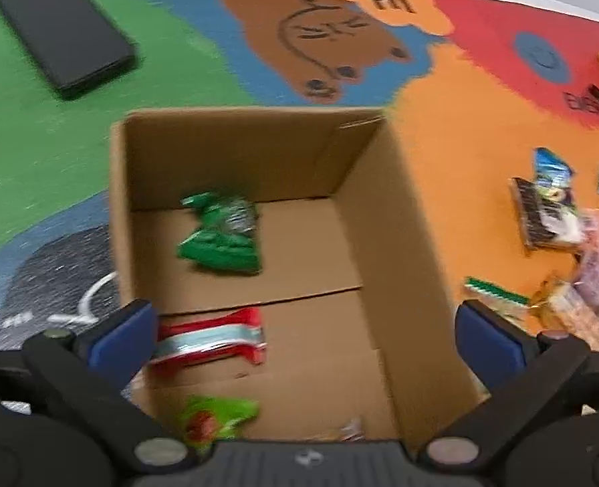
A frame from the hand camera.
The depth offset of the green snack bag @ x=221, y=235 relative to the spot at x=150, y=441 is 22.6 cm.
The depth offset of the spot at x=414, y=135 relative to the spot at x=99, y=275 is 12.8 cm.
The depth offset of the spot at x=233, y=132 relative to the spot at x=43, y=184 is -4.6 cm.
